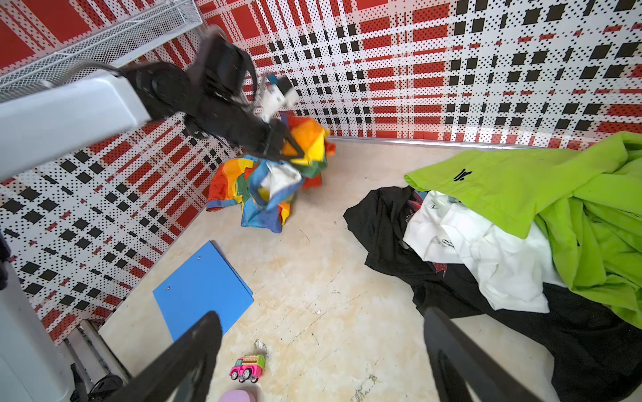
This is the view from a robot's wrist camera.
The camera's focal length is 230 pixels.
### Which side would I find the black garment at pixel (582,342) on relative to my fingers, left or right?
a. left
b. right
b

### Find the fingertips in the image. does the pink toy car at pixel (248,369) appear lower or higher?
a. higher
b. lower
b

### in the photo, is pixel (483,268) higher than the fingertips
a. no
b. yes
b

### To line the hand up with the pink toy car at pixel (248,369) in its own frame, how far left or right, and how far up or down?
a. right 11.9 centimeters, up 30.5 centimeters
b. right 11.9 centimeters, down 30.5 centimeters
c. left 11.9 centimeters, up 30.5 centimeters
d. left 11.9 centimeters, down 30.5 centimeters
d

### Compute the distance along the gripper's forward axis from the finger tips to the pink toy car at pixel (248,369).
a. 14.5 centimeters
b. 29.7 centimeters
a

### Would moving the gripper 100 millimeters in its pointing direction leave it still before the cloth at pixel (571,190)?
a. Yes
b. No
a

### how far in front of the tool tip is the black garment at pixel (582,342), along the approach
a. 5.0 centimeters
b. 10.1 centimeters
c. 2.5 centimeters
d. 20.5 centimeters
b

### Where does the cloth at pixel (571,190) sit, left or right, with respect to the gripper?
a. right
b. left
a

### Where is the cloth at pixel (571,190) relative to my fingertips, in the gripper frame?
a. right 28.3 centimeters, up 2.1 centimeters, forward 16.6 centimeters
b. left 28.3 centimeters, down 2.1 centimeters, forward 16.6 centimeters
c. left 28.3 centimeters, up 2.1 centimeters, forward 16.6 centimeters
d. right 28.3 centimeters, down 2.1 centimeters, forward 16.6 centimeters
d

